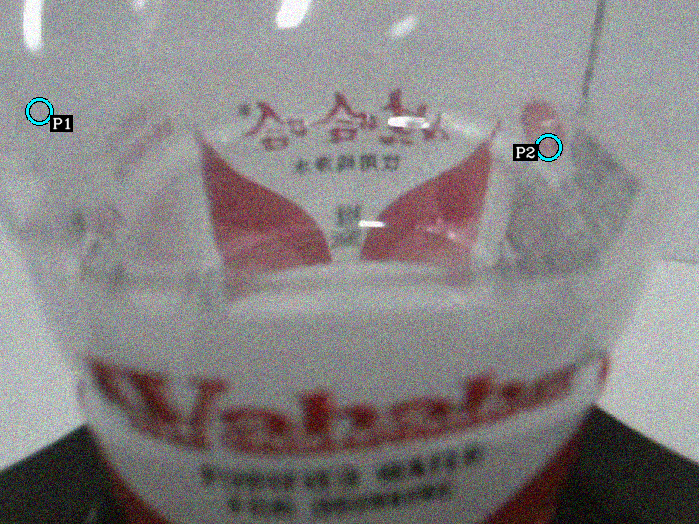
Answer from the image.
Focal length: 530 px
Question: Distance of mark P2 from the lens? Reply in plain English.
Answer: Mark P2 is at a depth of 12.9 inches.

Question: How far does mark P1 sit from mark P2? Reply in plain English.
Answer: Between mark P2 and mark P1, the distance is 12.4 inches.

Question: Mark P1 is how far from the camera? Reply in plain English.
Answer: Along the camera's viewing axis, mark P1 is 13.3 inches out.

